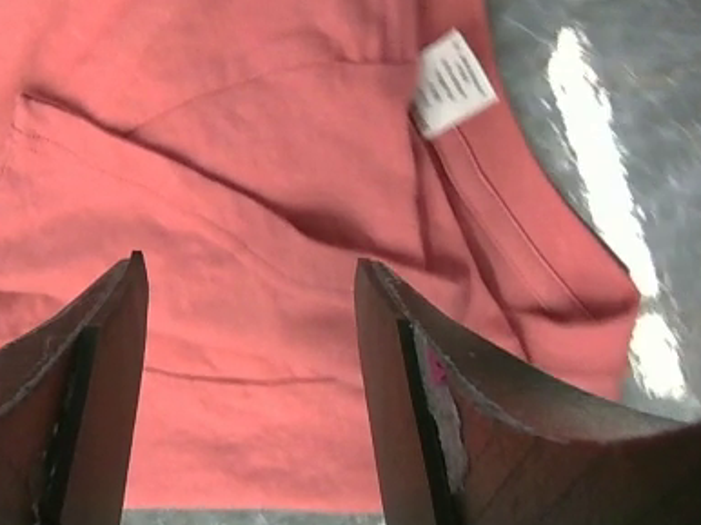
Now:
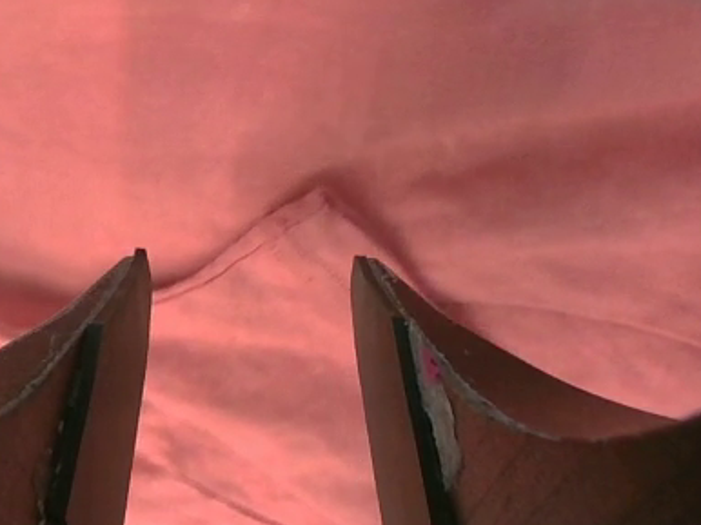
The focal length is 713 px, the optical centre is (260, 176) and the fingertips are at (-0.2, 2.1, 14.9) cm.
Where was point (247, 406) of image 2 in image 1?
[55, 258]
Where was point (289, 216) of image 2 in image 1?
[14, 118]
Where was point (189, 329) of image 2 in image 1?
[3, 225]
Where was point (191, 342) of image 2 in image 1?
[7, 233]
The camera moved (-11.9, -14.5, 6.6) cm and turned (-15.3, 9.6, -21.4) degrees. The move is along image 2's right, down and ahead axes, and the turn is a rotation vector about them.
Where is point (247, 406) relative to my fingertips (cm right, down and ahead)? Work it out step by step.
In image 1: (55, 258)
Lens distortion: small
Corrected for the turn = (55, 258) rotated by (15.3, -9.6, 21.4) degrees = (-66, -42)
Shift in y = -42 - 406 = -448 px
Pixels from centre = -42 - 176 = -218 px
Depth = (focal length * move down - pixels from centre * move ahead) / shift = (713 * (-14.5) - (-218) * 6.6) / (-448) = (-10338.5 - (-1438.8)) / (-448) = -8899.7 / (-448) = 19.9 cm
Right of the camera = (x - centre x) * depth / focal length = (247 - 260) * 19.9 / 713 = -0.4 cm
Down from the camera = (y - centre y) * depth / focal length = (406 - 176) * 19.9 / 713 = 6.4 cm
From the fingertips = (right, down, depth) - fingertips = (-0.4, 6.4, 19.9) - (-0.2, 2.1, 14.9) = (-0.2, 4.3, 5.0) cm
If I closed now, would that point be between the fingertips? no
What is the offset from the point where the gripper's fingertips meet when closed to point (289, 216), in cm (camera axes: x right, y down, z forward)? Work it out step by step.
In image 1: (14, 118)
Lens distortion: small
Corrected for the turn = (14, 118) rotated by (15.3, -9.6, 21.4) degrees = (-70, -219)
Shift in y = -219 - 216 = -435 px
Pixels from centre = -219 - 176 = -395 px
Depth = (focal length * move down - pixels from centre * move ahead) / shift = (713 * (-14.5) - (-395) * 6.6) / (-435) = (-10338.5 - (-2607)) / (-435) = -7731.5 / (-435) = 17.8 cm
Right of the camera = (x - centre x) * depth / focal length = (289 - 260) * 17.8 / 713 = 0.7 cm
Down from the camera = (y - centre y) * depth / focal length = (216 - 176) * 17.8 / 713 = 1.0 cm
From the fingertips = (right, down, depth) - fingertips = (0.7, 1.0, 17.8) - (-0.2, 2.1, 14.9) = (0.9, -1.1, 2.9) cm
If I closed now, would that point be between the fingertips? no
